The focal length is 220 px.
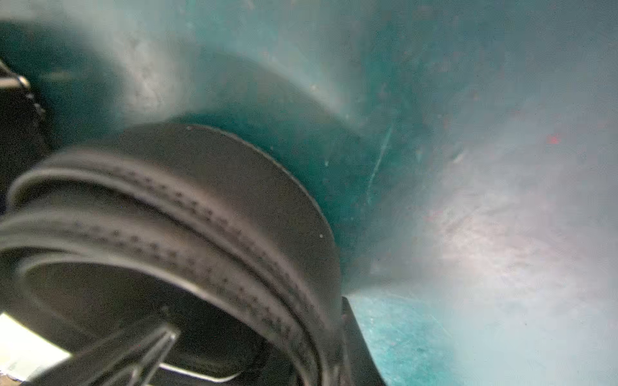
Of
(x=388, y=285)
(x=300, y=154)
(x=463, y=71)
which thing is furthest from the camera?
(x=388, y=285)

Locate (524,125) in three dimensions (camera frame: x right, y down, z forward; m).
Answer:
(0.058, -0.016, 0.058)

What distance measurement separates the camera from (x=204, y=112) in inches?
2.93

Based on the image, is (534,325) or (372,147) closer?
(372,147)

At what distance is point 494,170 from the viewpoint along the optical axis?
6.5 cm

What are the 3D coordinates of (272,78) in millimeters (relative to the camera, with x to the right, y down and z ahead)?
(-11, -31, 65)

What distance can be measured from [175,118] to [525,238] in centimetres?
12.8

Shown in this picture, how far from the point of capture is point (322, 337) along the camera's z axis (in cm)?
6.1

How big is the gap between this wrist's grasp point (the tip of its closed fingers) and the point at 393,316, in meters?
0.043

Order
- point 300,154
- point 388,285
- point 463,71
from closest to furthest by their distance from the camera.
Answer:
point 463,71 < point 300,154 < point 388,285

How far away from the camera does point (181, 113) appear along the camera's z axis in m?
0.077

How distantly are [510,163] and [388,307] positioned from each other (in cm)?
7.7

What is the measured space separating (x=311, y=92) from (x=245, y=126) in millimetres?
26

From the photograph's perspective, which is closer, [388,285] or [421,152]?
[421,152]

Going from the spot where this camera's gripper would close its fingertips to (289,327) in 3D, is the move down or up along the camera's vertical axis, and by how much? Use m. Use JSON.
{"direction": "up", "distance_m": 0.018}

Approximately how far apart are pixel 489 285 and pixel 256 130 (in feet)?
0.345

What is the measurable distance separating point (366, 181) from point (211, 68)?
60 mm

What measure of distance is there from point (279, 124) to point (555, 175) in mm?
83

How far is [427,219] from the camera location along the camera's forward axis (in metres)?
0.078

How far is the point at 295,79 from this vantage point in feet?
0.208

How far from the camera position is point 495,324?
0.312 feet

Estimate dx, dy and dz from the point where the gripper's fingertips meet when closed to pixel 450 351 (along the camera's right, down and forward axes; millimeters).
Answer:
(71, 26, 16)

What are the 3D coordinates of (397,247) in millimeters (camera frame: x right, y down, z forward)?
(35, 21, 87)

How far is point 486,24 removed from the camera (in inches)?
1.96

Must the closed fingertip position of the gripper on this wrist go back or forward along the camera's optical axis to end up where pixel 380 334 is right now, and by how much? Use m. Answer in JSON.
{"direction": "forward", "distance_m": 0.022}

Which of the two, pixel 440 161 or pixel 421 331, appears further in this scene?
pixel 421 331

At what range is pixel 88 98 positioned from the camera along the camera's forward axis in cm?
8.0
